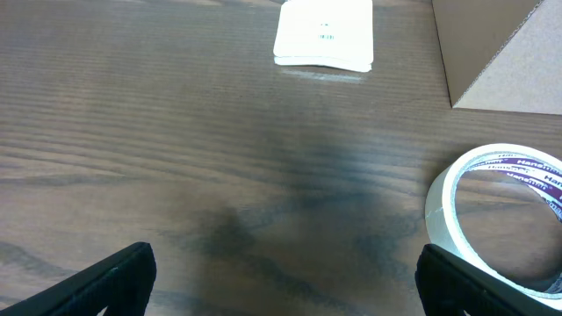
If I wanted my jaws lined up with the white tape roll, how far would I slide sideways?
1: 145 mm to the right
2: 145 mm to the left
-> 1: 145 mm to the right
